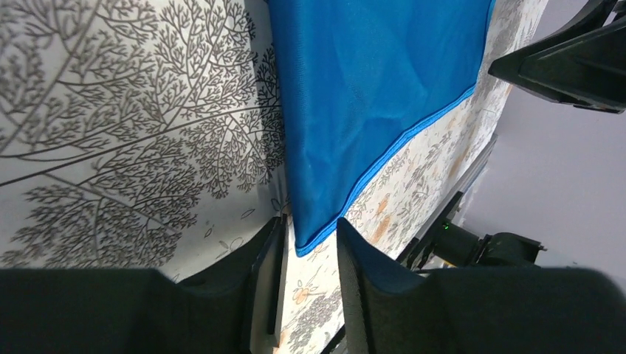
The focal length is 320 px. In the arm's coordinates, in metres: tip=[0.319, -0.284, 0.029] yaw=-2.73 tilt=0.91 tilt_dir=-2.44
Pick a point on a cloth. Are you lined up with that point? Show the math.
Cloth: pixel (379, 59)
Going straight down, the gripper lands at: (300, 214)
Offset right in the picture ~ 0.063 m
Offset up in the picture ~ 0.059 m
Picture right, in the arm's axes = (cos(yaw), sin(yaw)) = (cos(-2.73), sin(-2.73)) = (-0.916, -0.400)
Picture up, in the arm's axes = (-sin(yaw), cos(yaw)) = (0.400, -0.916)
Move = offset right * picture right + offset up * picture up = 0.063 * (-0.916, -0.400) + 0.059 * (0.400, -0.916) = (-0.034, -0.079) m
Target = tip + move = (0.319, -0.284) + (-0.034, -0.079) = (0.285, -0.363) m
Distance to move = sqrt((-0.034)**2 + (-0.079)**2) = 0.086 m
Lined up (within 0.02 m)? 0.086 >= 0.02, so no
